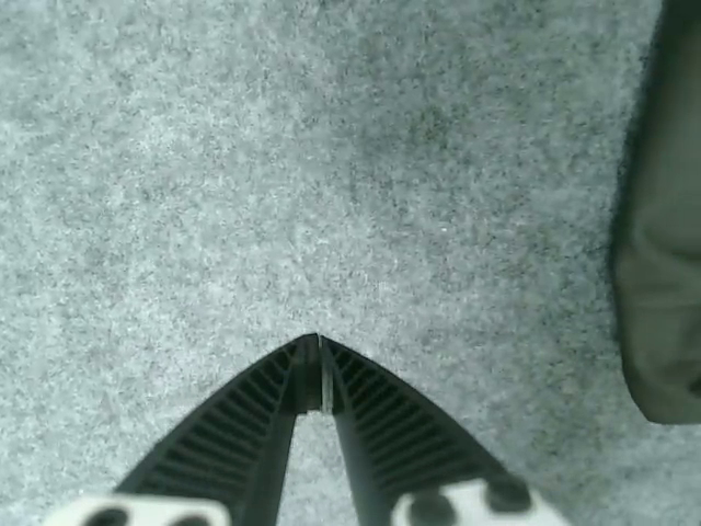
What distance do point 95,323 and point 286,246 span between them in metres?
0.082

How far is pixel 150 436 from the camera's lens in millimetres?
210

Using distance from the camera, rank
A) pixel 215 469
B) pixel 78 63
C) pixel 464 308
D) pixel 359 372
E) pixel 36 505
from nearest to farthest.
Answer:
pixel 215 469 → pixel 359 372 → pixel 78 63 → pixel 464 308 → pixel 36 505

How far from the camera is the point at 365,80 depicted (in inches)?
6.55

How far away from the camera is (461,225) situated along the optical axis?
0.594 ft

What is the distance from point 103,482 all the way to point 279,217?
144 millimetres

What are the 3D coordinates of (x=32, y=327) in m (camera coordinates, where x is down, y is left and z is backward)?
(0.025, 0.124, -0.194)

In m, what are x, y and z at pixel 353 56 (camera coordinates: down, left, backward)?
(-0.069, -0.001, -0.164)

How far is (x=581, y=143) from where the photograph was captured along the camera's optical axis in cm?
17.3

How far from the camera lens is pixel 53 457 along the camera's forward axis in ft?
0.699

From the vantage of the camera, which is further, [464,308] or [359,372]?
[464,308]

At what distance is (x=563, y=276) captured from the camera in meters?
0.189

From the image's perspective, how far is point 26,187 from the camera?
0.576ft

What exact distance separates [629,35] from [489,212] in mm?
71

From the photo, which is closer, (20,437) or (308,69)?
(308,69)

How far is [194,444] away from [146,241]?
4.40 inches

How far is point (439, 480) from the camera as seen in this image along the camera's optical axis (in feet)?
0.266

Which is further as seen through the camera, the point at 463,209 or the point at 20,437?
the point at 20,437

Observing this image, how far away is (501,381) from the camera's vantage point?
0.203 meters

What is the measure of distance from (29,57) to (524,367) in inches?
8.33

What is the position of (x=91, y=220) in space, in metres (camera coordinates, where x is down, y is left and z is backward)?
(-0.016, 0.094, -0.180)

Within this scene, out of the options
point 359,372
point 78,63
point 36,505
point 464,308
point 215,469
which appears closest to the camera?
point 215,469

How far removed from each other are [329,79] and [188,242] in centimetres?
7.7
